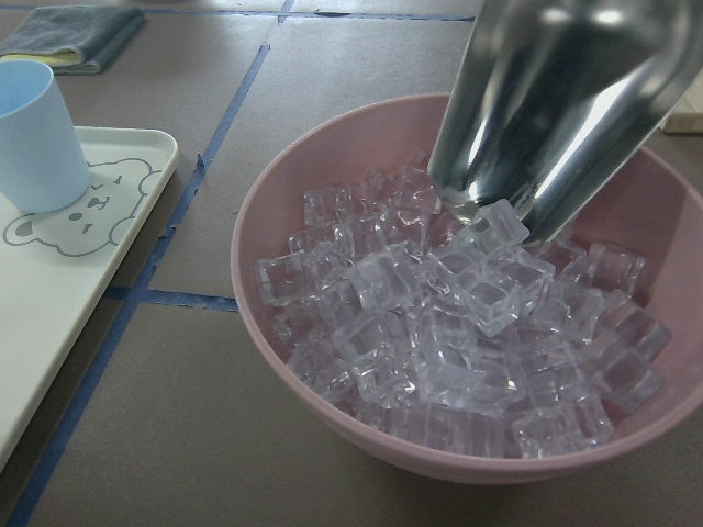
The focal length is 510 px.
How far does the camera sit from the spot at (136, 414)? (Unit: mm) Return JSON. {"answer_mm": 268}
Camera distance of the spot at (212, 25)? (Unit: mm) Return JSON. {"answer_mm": 557}
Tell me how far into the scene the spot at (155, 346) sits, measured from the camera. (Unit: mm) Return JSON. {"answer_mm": 294}
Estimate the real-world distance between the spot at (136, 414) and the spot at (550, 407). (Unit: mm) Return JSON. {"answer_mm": 203}
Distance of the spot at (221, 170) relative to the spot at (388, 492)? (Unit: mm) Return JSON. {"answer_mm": 267}
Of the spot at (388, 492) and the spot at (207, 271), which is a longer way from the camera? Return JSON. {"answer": "spot at (207, 271)"}
